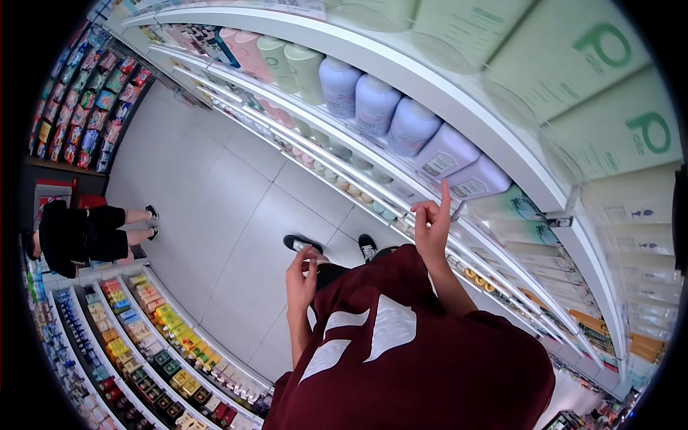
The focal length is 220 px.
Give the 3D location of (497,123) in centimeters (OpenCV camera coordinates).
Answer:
(12.4, -8.3, 14.8)

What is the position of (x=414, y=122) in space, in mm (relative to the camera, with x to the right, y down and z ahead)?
(95, -153, 313)

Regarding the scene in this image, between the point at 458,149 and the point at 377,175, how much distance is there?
0.434m

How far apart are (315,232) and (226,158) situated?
0.920 metres

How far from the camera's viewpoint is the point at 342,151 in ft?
2.274

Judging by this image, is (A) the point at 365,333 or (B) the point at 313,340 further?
(B) the point at 313,340

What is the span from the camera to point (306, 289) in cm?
44.3

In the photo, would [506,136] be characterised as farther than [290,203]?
No

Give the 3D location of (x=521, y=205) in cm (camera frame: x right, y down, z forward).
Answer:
(26.9, -2.3, 27.8)

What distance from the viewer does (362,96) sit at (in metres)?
0.332

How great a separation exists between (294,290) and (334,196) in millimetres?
1106

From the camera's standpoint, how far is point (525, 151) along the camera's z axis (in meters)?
0.147

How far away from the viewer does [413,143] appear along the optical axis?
0.369 metres

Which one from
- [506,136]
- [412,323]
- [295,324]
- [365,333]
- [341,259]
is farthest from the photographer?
[341,259]

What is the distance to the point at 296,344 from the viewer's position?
410 mm

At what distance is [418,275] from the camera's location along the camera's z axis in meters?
0.493

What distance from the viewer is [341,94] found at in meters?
0.357

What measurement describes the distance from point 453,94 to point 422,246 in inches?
11.67

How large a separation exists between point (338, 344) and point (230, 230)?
4.805ft

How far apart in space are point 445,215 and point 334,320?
0.277 meters

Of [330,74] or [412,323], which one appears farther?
[330,74]

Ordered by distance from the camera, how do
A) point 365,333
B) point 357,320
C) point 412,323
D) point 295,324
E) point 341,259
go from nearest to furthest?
point 412,323
point 365,333
point 357,320
point 295,324
point 341,259

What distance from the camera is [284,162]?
1.508 metres
